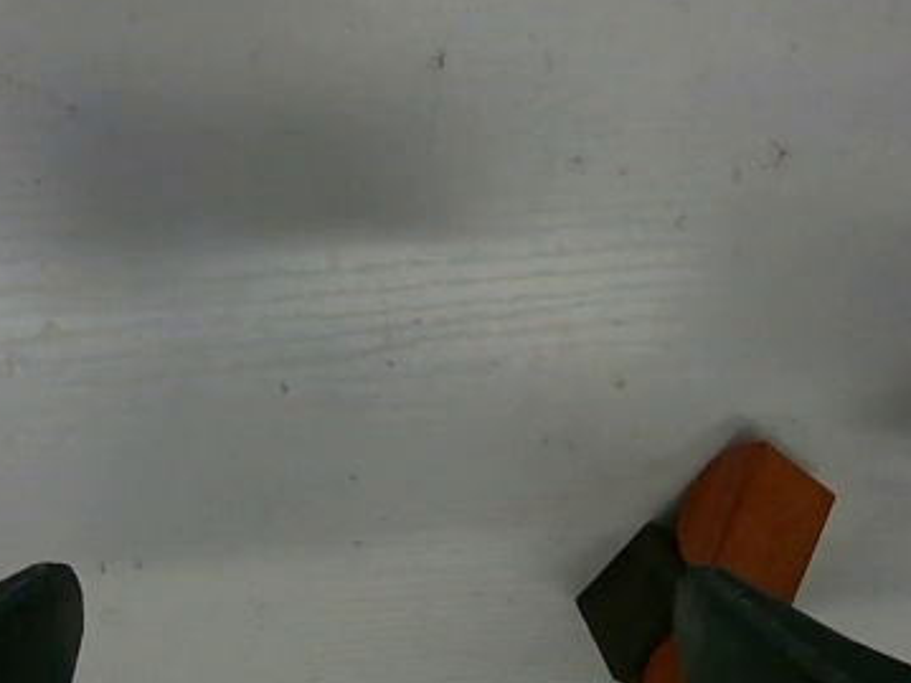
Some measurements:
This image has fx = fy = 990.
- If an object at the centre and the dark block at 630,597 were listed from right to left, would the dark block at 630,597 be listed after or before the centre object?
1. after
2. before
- 2.
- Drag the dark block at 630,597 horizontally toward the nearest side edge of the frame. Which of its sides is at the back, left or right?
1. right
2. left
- 2.
